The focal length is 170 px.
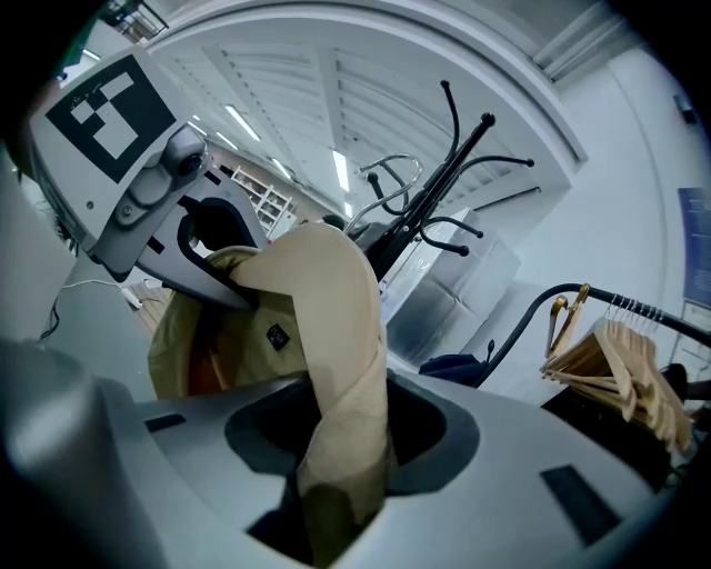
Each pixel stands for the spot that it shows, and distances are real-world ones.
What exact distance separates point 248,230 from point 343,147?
9.261 feet

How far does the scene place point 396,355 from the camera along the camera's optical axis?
64.2cm

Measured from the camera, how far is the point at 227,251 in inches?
4.72

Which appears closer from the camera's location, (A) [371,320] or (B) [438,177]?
(A) [371,320]

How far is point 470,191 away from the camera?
145.8cm

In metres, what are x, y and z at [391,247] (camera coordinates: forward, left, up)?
(0.340, -0.075, 0.082)

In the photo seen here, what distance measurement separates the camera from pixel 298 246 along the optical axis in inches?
4.19

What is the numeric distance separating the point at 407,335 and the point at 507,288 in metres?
0.49

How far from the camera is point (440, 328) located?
0.61 metres

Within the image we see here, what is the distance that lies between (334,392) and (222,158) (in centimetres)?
720.5

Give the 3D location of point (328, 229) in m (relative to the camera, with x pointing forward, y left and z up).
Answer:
(0.102, 0.017, 0.036)

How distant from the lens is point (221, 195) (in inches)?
3.93

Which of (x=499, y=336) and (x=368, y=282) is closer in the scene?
(x=368, y=282)

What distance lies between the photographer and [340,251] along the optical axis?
9.6 cm

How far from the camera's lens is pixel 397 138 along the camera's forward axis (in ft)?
4.71

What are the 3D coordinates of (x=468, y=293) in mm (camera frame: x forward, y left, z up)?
(589, -446, -29)

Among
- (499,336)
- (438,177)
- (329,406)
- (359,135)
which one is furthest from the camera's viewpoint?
(359,135)

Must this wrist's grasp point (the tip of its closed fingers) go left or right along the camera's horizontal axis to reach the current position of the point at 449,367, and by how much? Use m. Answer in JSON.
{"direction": "right", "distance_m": 0.260}

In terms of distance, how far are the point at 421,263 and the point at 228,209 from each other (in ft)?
2.32

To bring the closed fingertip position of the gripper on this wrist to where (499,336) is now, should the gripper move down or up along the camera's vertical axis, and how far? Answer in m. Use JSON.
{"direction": "down", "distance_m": 0.148}

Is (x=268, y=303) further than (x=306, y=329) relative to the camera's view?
Yes

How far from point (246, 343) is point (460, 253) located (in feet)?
1.17

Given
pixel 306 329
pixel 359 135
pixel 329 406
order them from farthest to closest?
pixel 359 135, pixel 306 329, pixel 329 406

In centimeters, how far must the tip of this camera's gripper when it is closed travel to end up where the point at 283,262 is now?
8.1

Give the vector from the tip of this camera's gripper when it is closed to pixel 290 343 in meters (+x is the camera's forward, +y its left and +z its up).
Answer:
(0.014, 0.043, 0.009)

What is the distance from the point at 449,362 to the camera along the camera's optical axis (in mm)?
403

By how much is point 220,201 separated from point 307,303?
10.7 centimetres
